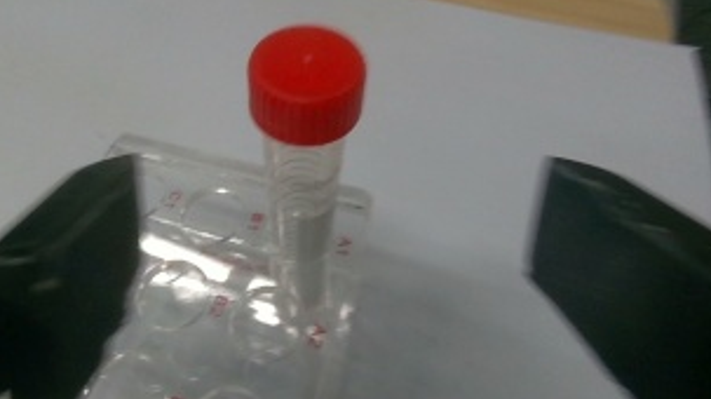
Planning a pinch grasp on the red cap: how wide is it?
1.9 cm
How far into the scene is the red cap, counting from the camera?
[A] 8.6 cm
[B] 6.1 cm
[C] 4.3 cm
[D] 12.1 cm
[A] 8.6 cm
